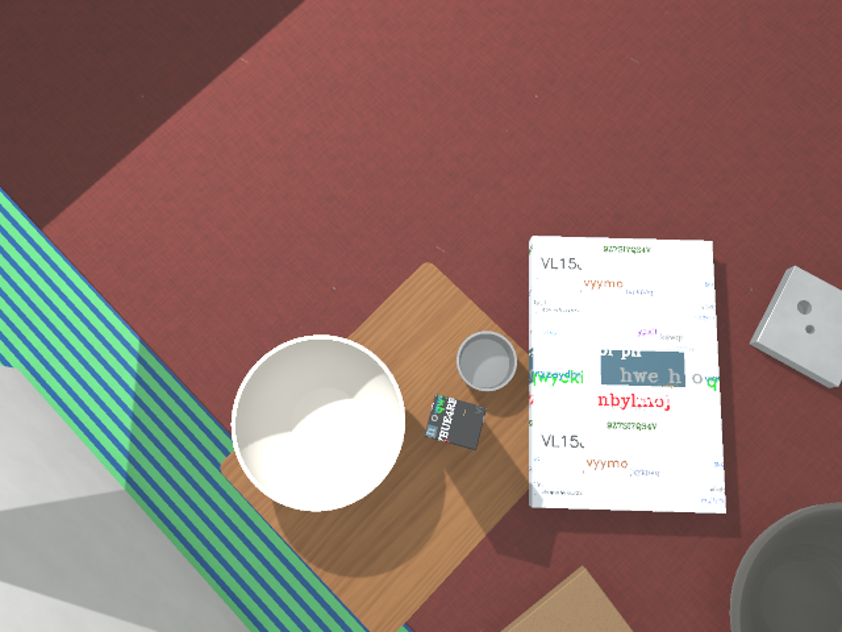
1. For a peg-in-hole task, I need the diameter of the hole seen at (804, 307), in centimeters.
1.4
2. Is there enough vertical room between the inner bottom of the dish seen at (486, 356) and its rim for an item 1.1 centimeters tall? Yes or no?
Yes
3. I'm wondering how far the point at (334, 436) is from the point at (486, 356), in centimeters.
15.9
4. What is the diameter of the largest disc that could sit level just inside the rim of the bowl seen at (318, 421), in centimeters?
14.2
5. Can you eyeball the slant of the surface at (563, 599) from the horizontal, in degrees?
1
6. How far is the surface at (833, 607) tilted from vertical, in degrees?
90
